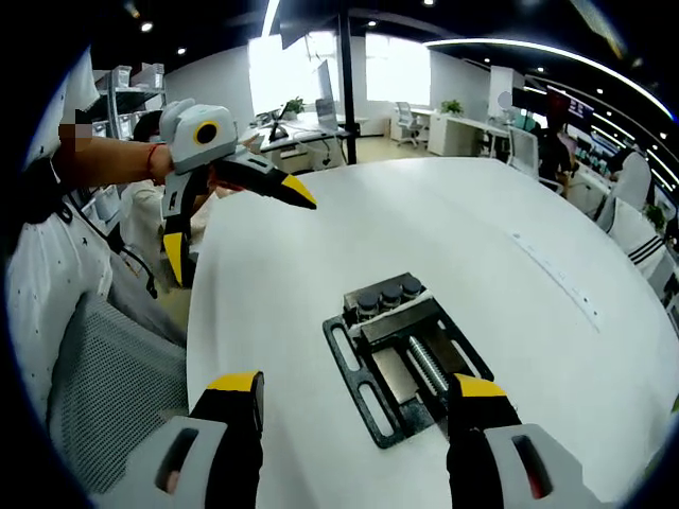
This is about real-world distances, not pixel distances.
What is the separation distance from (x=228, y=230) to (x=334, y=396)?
0.388 metres

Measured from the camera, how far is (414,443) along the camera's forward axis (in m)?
0.153

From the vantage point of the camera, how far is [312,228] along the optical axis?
1.325 feet

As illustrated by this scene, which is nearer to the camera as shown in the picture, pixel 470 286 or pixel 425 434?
pixel 425 434

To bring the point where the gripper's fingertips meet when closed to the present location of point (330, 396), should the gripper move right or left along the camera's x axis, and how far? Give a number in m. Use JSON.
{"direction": "left", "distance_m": 0.022}

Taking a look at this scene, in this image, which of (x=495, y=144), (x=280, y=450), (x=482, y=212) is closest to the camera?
(x=280, y=450)

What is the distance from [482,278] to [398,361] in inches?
7.87

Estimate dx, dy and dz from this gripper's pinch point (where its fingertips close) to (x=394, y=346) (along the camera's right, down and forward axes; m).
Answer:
(0.039, 0.012, 0.076)

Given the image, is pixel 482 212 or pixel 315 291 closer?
pixel 315 291

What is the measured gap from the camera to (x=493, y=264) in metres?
0.317

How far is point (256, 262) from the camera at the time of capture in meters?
0.342

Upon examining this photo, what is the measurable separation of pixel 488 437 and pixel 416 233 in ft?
1.138

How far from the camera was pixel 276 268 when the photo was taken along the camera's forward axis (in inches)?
12.96

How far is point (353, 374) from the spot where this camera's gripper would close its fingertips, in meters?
0.089

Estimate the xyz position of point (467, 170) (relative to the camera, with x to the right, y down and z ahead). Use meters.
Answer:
(0.420, -0.350, 0.668)

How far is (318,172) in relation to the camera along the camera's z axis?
629mm

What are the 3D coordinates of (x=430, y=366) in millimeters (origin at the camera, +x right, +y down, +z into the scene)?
(71, 85, 175)

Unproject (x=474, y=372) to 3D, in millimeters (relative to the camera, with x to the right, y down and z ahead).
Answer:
(135, 112, 196)

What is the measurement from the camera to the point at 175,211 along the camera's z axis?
16.4cm

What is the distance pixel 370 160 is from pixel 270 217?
9.111ft

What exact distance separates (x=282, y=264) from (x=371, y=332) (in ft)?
0.645

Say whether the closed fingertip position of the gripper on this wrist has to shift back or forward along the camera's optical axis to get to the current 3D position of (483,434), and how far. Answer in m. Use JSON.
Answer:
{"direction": "back", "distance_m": 0.053}

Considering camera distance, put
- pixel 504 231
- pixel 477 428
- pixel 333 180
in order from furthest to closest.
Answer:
pixel 333 180
pixel 504 231
pixel 477 428

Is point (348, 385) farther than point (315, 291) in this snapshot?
No

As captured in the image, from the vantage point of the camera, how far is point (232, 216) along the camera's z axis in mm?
465

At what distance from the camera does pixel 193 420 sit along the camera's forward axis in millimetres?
73

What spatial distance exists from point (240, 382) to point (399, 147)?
4026 millimetres
